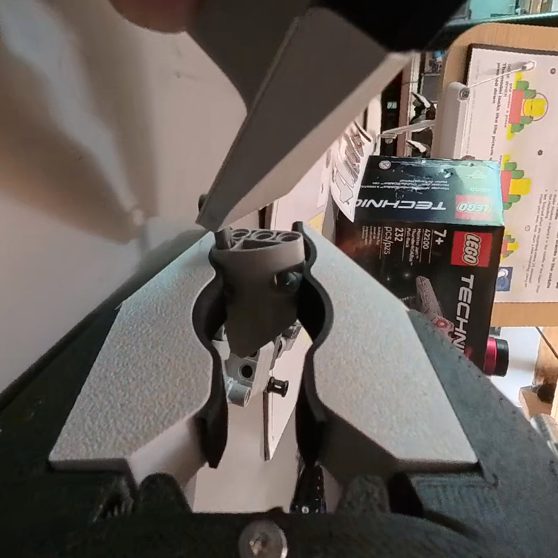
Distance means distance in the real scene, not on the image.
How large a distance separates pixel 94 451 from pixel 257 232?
0.071m

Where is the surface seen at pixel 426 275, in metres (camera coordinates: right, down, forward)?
(0.132, -0.004, 0.371)

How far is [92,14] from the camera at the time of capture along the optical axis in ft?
0.280

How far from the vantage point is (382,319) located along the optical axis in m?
0.092

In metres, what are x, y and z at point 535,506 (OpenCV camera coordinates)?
(0.036, 0.032, 0.060)

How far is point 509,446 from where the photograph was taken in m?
0.068

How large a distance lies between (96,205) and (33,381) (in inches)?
1.63

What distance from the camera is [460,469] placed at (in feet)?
0.213

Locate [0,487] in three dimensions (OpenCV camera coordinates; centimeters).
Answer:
(-4.1, 3.1, 5.9)

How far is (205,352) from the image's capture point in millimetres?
82

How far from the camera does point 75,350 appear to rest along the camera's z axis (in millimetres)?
81

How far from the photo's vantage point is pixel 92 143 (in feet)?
0.294

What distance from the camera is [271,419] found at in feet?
0.787

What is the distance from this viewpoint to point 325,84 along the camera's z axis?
0.058 m
